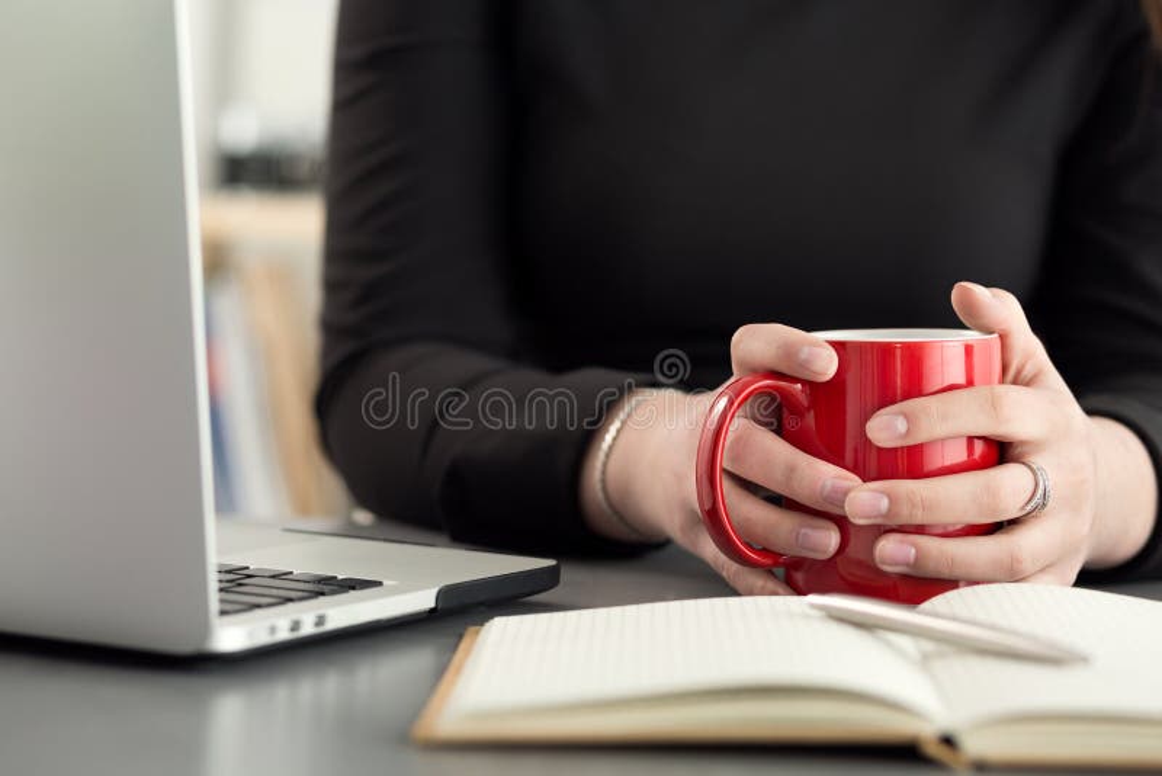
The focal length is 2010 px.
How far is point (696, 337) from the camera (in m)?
1.103
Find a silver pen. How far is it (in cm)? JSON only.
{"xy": [943, 629], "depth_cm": 62.0}
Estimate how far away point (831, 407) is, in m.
0.724
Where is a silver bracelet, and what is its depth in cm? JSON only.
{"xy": [604, 459], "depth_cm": 85.5}
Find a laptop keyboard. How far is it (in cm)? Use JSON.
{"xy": [278, 587], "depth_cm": 69.7}
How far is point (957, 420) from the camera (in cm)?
71.1
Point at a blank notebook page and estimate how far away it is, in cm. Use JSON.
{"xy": [681, 654], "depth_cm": 60.8}
